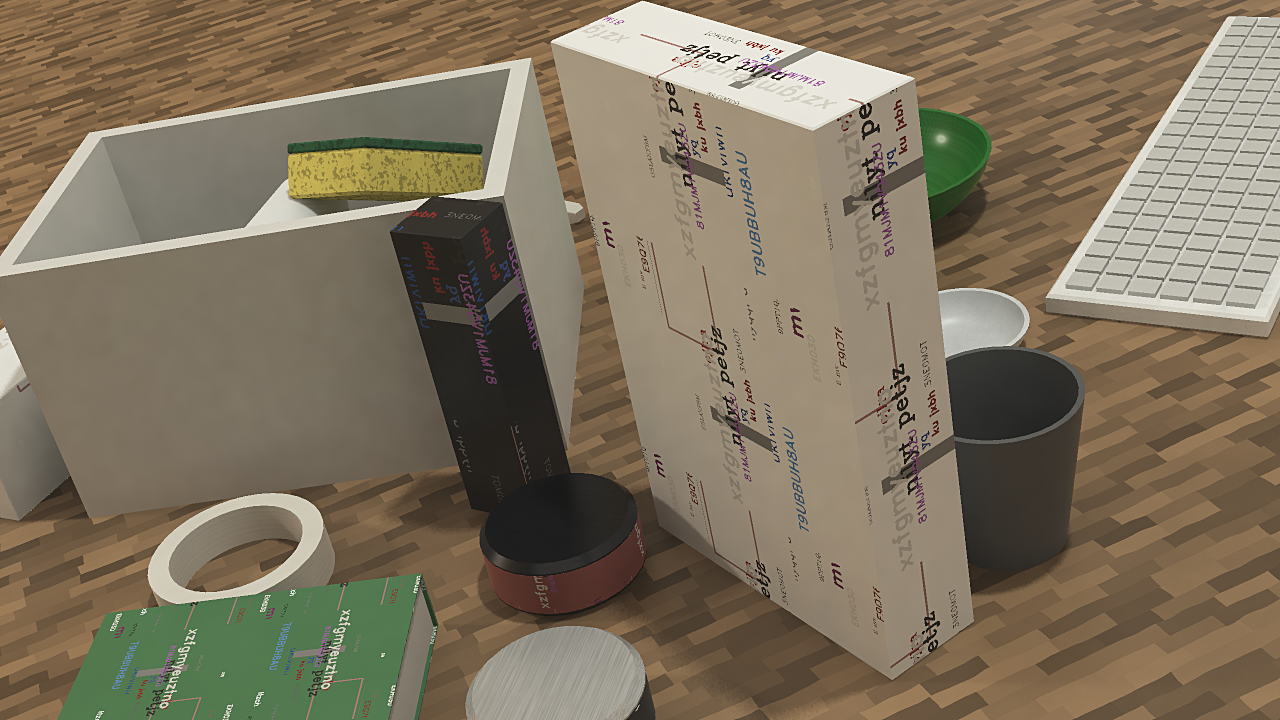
How far from the camera would you say the box at pixel (778,317) is in centimeters? Number only. 72.8
Depth reading at the can at pixel (563,544) in centimeters? Number only. 87.1
How much farther from the viewer is the spot at pixel (486,162) than the spot at pixel (577,580) in centimeters? Number only. 25.4
